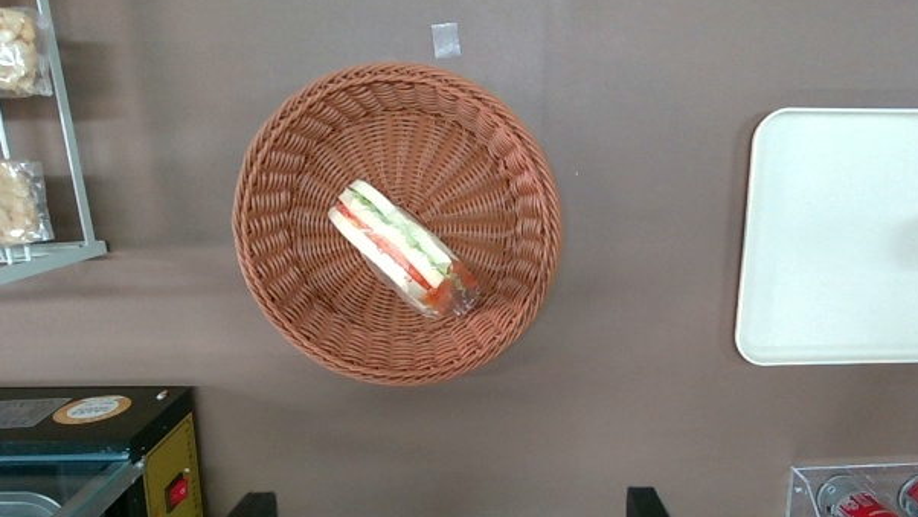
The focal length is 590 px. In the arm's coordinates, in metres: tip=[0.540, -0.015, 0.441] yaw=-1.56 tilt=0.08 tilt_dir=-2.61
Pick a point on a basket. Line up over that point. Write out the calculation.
Basket: at (412, 128)
Where the gripper would land: (460, 233)
Gap right in the picture ≈ -0.044 m
Gap up in the picture ≈ 0.100 m
Picture right, in the arm's axes = (cos(yaw), sin(yaw)) = (cos(-1.56), sin(-1.56)) = (0.011, -1.000)
Picture up, in the arm's axes = (-sin(yaw), cos(yaw)) = (1.000, 0.011)
Move = gap right · picture right + gap up · picture up = -0.044 · (0.011, -1.000) + 0.100 · (1.000, 0.011) = (0.100, 0.045) m
Goal = tip + move = (0.540, -0.015) + (0.100, 0.045) = (0.640, 0.030) m
Distance to move = √(0.100² + 0.045²) = 0.110 m
Lined up already (within 0.02 m)? 0.110 ≥ 0.02, so no
